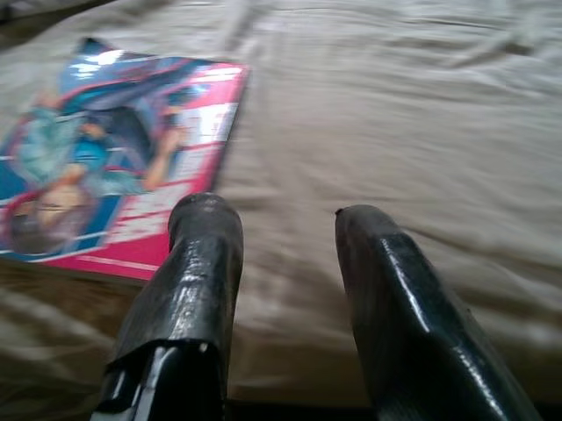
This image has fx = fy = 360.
Seen from the camera, pixel 179,250 lies at a depth of 6.7 cm.
The distance from the camera to the magazine near 115,167 is 25.1 cm.
From where the picture was taken, pixel 301,216 is about 24.9 cm away.
The estimated distance from pixel 123,151 to pixel 183,260 is 22.3 cm.
